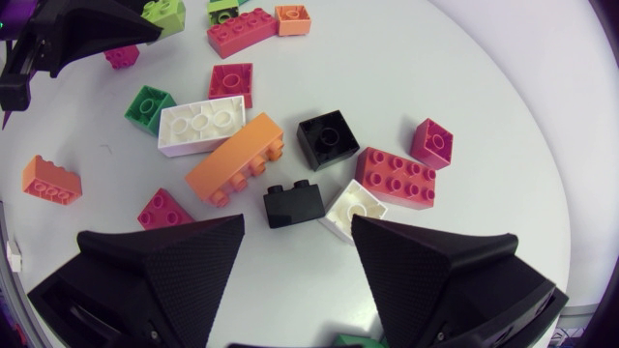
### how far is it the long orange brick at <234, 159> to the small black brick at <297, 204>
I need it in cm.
About 4 cm

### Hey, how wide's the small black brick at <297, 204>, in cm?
About 2 cm

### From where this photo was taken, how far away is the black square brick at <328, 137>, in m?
About 0.15 m

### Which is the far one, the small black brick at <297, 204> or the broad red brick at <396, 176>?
The broad red brick

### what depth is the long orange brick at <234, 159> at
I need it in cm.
About 12 cm

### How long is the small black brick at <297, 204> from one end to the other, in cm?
About 3 cm

